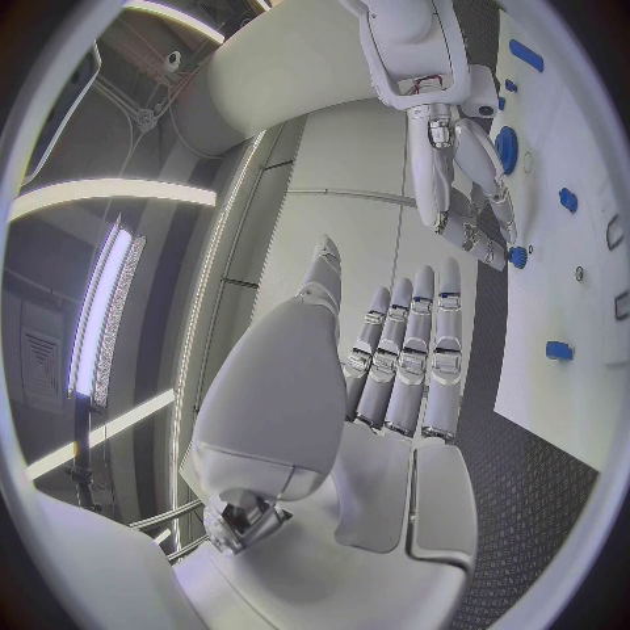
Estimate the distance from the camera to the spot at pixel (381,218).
about 95.6 centimetres
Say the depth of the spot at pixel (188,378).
about 154.6 centimetres
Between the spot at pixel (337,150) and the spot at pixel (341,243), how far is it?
about 63.2 centimetres
